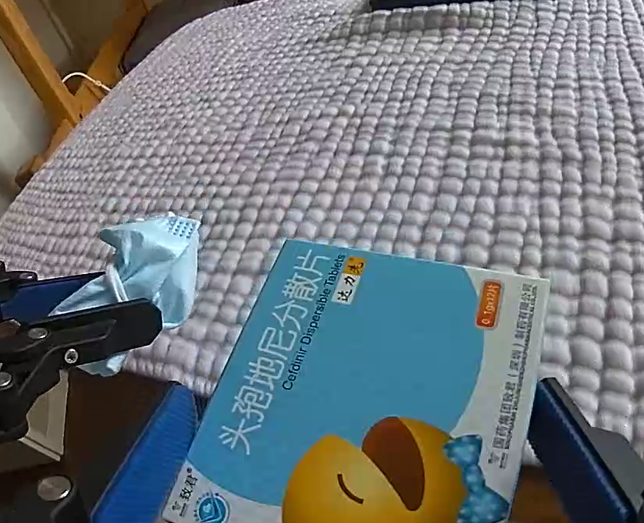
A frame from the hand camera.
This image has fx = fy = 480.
Q1. Depth to the point at 478,115, please. Report lengths in inches. Round it. Number only.
A1. 10

Q2. How much deeper does the point at 63,147 sit in the image than the point at 474,76, in inches? Round it. Number only.
A2. 6

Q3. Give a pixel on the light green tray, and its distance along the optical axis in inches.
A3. no light green tray visible

